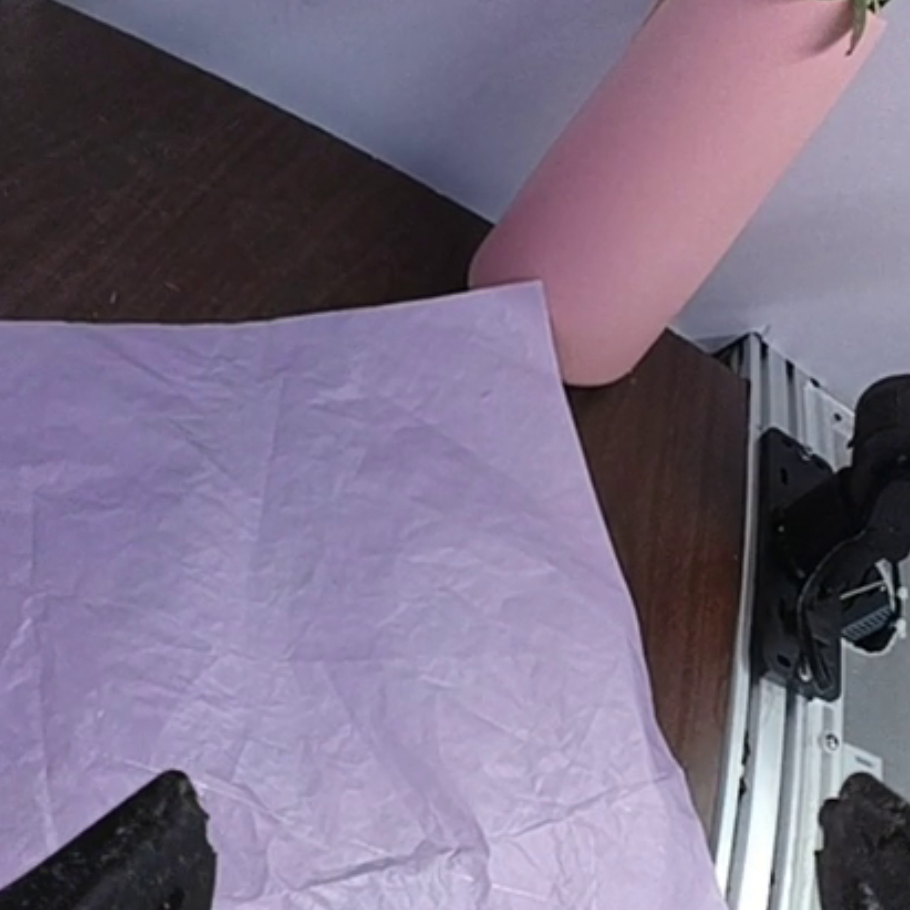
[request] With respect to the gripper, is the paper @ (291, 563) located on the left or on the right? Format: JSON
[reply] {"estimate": "left"}
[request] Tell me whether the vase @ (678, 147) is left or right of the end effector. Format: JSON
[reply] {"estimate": "right"}
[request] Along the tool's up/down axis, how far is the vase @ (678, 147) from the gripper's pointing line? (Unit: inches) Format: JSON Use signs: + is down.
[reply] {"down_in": -3}
